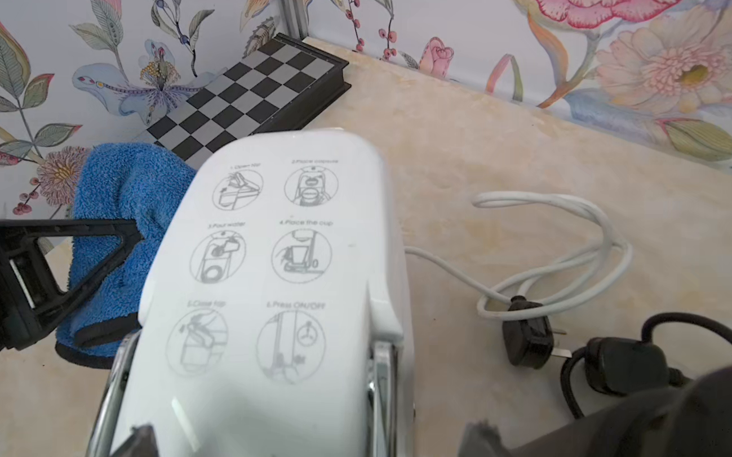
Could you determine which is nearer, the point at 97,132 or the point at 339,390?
the point at 339,390

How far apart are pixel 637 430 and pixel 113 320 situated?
0.24m

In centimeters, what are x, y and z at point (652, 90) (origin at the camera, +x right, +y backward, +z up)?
(29.9, -45.9, 13.7)

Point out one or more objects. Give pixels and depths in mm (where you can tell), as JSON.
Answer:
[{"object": "white cord", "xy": [622, 253]}, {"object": "blue cloth", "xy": [119, 193], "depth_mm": 212}]

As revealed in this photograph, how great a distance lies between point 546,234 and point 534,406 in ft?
0.53

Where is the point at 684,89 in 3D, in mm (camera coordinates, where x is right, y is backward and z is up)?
(317, -443, 131)

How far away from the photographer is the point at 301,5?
64.8 cm

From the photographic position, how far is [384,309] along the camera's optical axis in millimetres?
125

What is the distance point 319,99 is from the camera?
1.733 feet

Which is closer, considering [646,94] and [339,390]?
[339,390]

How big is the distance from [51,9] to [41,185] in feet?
0.68

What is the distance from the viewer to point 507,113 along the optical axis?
0.51 metres

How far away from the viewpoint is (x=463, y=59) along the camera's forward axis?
55.6cm

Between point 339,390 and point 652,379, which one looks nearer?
point 339,390

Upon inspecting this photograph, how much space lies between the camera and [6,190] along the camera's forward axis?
1.377 ft

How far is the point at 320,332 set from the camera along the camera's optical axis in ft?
0.38

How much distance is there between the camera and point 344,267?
129mm

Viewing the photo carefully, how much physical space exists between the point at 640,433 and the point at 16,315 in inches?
10.57
